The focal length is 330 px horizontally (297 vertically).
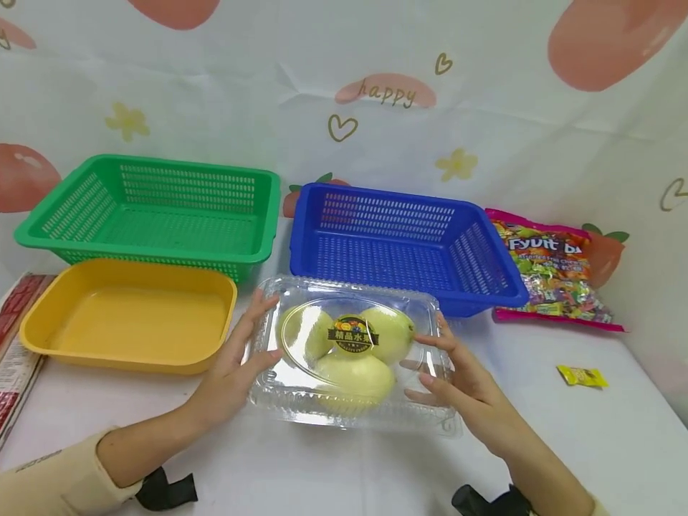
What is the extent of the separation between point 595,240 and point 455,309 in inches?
14.49

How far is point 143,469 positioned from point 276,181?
497 mm

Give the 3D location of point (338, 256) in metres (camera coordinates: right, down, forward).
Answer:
(-0.012, -0.003, 0.638)

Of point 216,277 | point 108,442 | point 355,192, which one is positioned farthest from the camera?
point 355,192

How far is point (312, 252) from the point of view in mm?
625

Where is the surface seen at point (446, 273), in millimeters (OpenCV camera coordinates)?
(190, 33, 657)

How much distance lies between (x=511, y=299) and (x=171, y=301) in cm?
49.8

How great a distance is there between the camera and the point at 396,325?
1.242 feet

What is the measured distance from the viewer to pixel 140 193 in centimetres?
61.6

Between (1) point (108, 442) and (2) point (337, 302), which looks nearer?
(1) point (108, 442)

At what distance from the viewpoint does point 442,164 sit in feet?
2.131

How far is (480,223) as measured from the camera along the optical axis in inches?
25.07

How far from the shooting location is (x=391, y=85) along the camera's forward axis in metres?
0.526

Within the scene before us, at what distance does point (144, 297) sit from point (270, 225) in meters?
0.228

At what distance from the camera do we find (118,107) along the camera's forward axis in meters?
0.521

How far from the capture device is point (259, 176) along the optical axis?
24.06 inches

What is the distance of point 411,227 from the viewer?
698 millimetres

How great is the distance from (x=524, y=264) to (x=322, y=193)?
0.387 meters

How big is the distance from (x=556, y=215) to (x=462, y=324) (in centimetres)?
35.1

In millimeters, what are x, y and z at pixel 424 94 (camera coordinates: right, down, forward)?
(124, -284, 541)

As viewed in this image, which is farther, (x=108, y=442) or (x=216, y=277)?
(x=216, y=277)

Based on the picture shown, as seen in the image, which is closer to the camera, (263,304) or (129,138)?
(263,304)

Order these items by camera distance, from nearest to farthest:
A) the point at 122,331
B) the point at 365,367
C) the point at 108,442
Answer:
1. the point at 108,442
2. the point at 365,367
3. the point at 122,331
